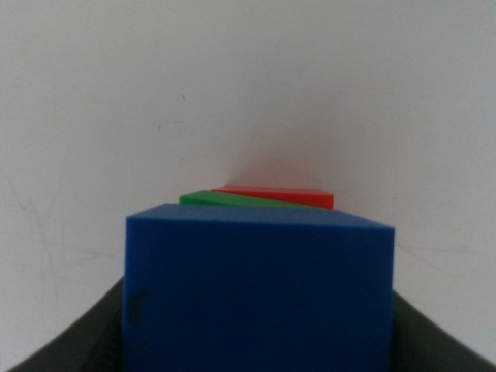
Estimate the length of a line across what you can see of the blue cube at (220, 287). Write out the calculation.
Physical size: about 5.5 cm
Edge pixels: (124, 287), (392, 287)
Size in the image = 392 - 124 = 268 px
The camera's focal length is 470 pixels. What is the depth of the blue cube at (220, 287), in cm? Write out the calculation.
Depth = focal length * physical size / size in the image = 470 * 5.5 / 268 = 9.6 cm
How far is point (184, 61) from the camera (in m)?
0.240
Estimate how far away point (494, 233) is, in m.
0.225
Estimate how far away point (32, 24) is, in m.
0.247
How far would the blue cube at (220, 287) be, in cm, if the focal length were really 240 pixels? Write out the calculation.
Depth = focal length * physical size / size in the image = 240 * 5.5 / 268 = 4.9 cm
